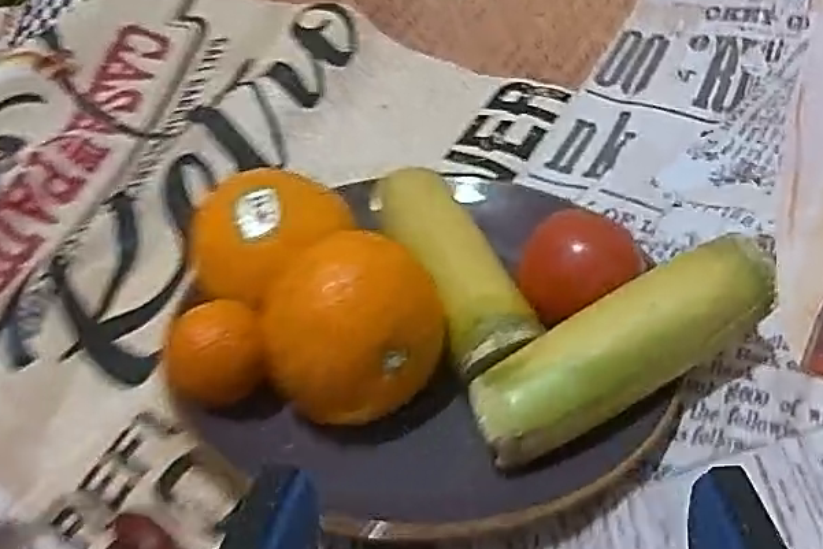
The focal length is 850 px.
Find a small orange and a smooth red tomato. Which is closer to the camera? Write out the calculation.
Small orange: at (351, 316), depth ≈ 26.0 cm
Smooth red tomato: at (578, 255), depth ≈ 30.0 cm
Comparison: 26.0 < 30.0
Answer: small orange
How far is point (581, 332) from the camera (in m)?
0.273
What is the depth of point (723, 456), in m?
0.276
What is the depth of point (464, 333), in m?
0.291
